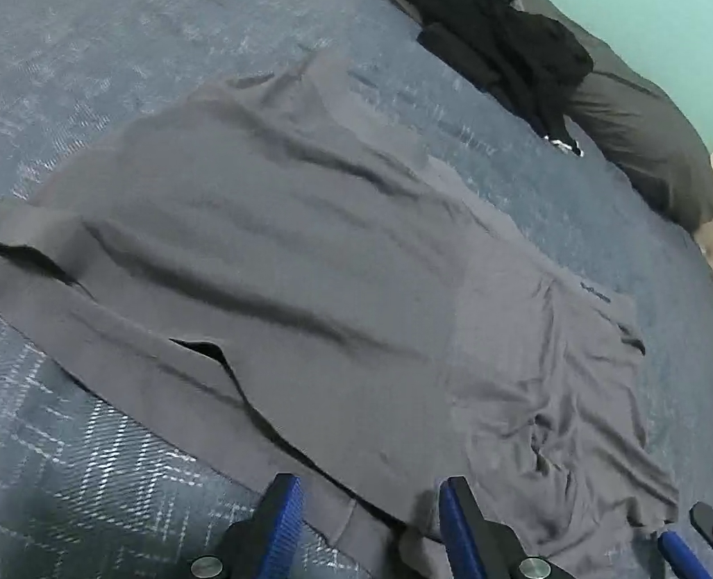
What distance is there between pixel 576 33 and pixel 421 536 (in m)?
1.087

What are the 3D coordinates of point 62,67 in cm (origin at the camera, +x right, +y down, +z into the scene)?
(-13.8, -11.4, 14.8)

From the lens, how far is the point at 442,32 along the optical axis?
511 mm

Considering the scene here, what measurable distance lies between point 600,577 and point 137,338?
0.786 ft

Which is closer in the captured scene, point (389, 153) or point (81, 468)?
point (81, 468)

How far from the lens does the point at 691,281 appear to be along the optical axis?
790 mm

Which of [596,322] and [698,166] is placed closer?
[596,322]

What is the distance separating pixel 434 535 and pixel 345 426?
48mm

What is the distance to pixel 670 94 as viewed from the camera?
37.13 inches

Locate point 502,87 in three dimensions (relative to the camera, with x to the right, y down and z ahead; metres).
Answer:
(0.205, -0.303, 0.549)

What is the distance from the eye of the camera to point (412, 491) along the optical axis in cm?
13.1

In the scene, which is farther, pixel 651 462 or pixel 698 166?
pixel 698 166

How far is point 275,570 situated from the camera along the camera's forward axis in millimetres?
74

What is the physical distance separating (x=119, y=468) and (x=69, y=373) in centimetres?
3.1

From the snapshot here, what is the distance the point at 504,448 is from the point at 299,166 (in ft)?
0.508

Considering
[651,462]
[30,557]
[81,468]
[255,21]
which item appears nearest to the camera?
[30,557]

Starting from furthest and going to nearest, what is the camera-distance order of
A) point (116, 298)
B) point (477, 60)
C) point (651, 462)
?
1. point (477, 60)
2. point (651, 462)
3. point (116, 298)

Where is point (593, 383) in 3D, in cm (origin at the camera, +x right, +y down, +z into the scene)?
(15.6, 5.6, 24.6)

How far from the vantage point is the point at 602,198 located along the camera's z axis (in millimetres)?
608

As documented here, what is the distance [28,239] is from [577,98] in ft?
3.292

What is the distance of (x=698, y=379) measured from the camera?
0.470 m

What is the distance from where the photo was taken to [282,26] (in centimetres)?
28.9

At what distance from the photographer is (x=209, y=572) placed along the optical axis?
0.211ft
